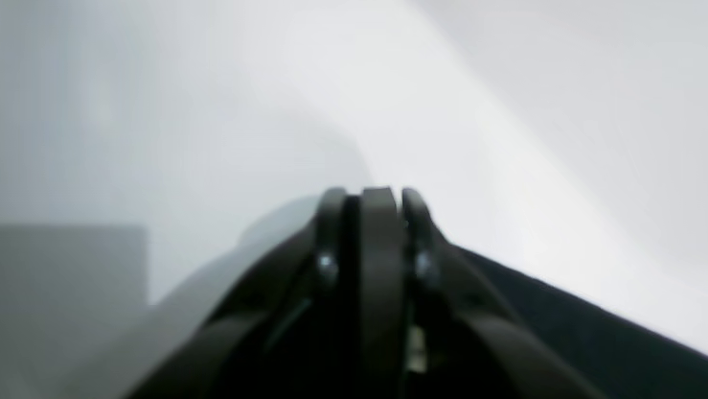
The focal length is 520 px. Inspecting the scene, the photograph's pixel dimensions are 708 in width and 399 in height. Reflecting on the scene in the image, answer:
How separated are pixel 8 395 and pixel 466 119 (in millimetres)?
124

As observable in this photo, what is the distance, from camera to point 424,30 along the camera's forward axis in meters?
0.137

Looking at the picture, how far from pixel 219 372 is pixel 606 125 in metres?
0.113

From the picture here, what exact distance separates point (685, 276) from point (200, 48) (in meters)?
0.133

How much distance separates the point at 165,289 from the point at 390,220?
56 mm

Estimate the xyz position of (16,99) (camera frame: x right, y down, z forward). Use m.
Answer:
(-0.083, -0.024, 0.130)

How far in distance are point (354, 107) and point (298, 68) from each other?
17 mm

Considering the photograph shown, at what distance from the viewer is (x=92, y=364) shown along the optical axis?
11.7 cm

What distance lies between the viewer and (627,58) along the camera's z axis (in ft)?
0.449

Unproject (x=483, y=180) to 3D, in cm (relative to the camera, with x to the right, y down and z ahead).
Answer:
(3.2, -0.4, 12.9)

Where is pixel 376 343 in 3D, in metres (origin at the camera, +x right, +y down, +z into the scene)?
(0.004, 0.027, 0.096)

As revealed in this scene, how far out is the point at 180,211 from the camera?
0.125m

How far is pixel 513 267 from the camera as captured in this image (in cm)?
12.4

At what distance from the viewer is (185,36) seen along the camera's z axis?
0.443 ft

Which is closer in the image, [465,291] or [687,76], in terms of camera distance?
[465,291]

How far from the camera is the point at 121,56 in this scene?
134mm

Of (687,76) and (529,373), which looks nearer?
(529,373)

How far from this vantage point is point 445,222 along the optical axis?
0.126 metres

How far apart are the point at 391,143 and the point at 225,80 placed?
44mm

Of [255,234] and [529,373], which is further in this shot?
[255,234]

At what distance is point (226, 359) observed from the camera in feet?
0.232

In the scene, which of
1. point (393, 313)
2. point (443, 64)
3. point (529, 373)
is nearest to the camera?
point (529, 373)

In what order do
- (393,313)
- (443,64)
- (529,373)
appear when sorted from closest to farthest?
(529,373) → (393,313) → (443,64)
